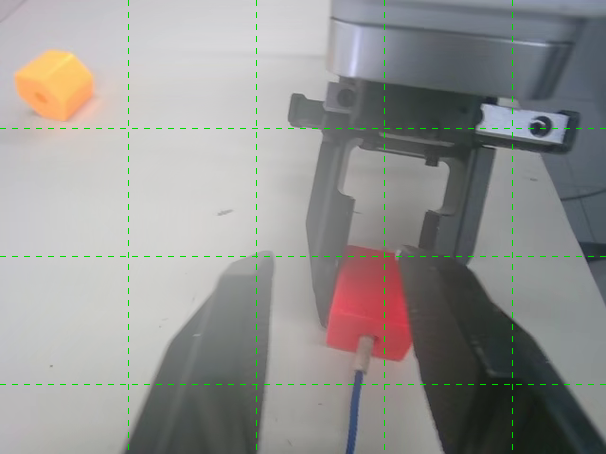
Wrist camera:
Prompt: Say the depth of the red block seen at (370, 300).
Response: 12 centimetres.

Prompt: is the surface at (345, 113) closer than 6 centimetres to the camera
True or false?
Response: False.

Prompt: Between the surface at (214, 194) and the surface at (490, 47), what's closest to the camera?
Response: The surface at (490, 47).

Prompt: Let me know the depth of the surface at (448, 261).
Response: 8 centimetres.

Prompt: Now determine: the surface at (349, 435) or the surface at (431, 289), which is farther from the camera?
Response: The surface at (349, 435).

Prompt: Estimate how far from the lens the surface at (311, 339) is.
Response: 14 centimetres.

